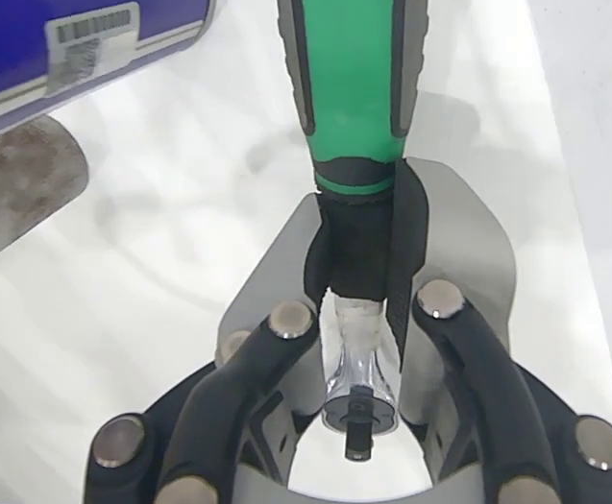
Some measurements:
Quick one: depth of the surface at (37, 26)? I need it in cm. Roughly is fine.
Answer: ~8cm
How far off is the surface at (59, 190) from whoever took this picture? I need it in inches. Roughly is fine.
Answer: ~7in
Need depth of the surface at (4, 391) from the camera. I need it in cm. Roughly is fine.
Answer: ~32cm
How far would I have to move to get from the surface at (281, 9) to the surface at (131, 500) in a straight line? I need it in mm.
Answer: ~81mm
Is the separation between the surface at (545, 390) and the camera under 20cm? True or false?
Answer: True
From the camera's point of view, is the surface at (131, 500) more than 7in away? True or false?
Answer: False
